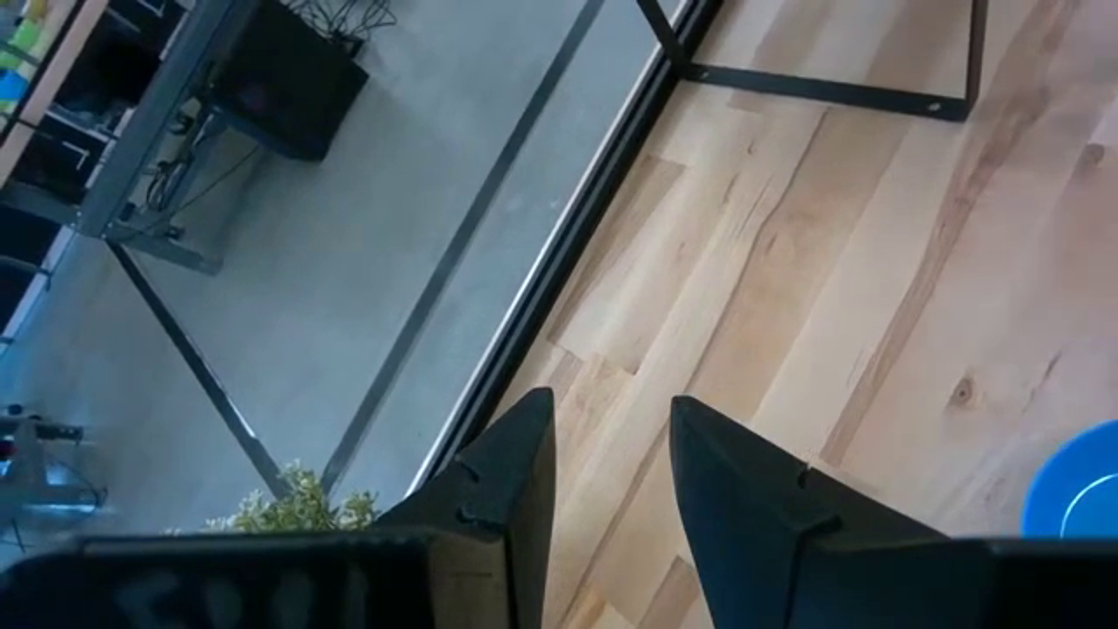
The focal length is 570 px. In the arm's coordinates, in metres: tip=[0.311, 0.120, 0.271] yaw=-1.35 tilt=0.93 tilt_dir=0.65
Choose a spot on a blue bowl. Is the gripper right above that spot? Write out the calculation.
Blue bowl: at (1073, 491)
Going straight down, the gripper lands at: (810, 539)
Offset right in the picture: about 0.116 m
Offset up in the picture: about 0.012 m
Picture right, in the arm's axes = (cos(yaw), sin(yaw)) = (cos(-1.35), sin(-1.35)) = (0.219, -0.976)
Picture up, in the arm's axes = (-sin(yaw), cos(yaw)) = (0.976, 0.219)
Move = offset right * picture right + offset up * picture up = 0.116 * (0.219, -0.976) + 0.012 * (0.976, 0.219) = (0.037, -0.111) m
New position = tip + move = (0.311, 0.120) + (0.037, -0.111) = (0.348, 0.009) m
Length of the move = sqrt(0.037^2 + (-0.111)^2) = 0.117 m
Lined up (within 0.02 m)? 0.117 >= 0.02, so no
